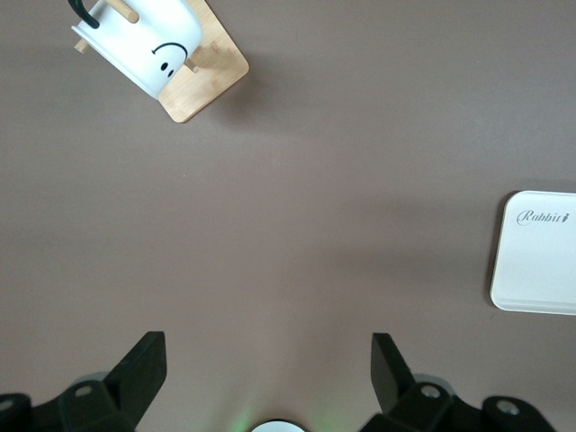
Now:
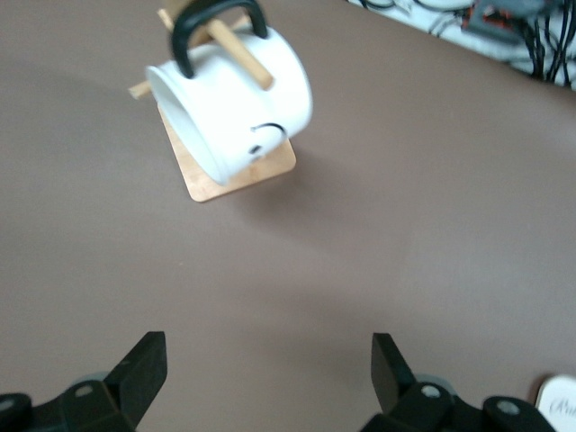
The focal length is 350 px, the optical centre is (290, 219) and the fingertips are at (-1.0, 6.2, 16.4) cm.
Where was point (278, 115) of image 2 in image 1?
[168, 35]
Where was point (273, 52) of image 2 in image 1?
out of view
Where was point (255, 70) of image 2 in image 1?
[122, 11]
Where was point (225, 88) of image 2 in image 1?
[120, 28]
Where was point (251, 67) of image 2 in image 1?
[120, 10]
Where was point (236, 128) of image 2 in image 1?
[142, 54]
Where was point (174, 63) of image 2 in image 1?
[83, 20]
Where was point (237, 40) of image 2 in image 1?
out of view
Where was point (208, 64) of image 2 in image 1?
[104, 13]
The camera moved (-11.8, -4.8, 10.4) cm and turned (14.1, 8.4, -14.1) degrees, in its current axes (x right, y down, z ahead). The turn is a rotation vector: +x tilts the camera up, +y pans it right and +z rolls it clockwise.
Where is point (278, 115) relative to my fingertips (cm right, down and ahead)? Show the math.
Match in image 1: (168, 35)
Lens distortion: small
Without the rotation = (168, 35) rotated by (-14.1, -8.4, 14.1) degrees = (161, 99)
Parallax in x = 161 - 278 = -117 px
Pixels from centre = 161 - 290 = -129 px
Depth = (focal length * move right - pixels from centre * move ahead) / parallax = (350 * (-11.8) - (-129) * 10.4) / (-117) = (-4130 - (-1341.6)) / (-117) = -2788.4 / (-117) = 23.8 cm
Right of the camera = (x - centre x) * depth / focal length = (278 - 290) * 23.8 / 350 = -0.8 cm
Down from the camera = (y - centre y) * depth / focal length = (115 - 219) * 23.8 / 350 = -7.1 cm
From the fingertips = (right, down, depth) - fingertips = (-0.8, -7.1, 23.8) - (-1.0, 6.2, 16.4) = (0.2, -13.3, 7.4) cm
Between the fingers? no
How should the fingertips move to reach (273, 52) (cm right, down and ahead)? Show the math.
Match in image 1: out of view, so can't triangulate
Depth: about 23.0 cm
Right of the camera: about -1.2 cm
Down from the camera: about -11.1 cm
From the fingertips = (right, down, depth) - fingertips = (-1.2, -11.1, 23.0) - (-1.0, 6.2, 16.4) = (-0.2, -17.3, 6.6) cm
Between the fingers? no
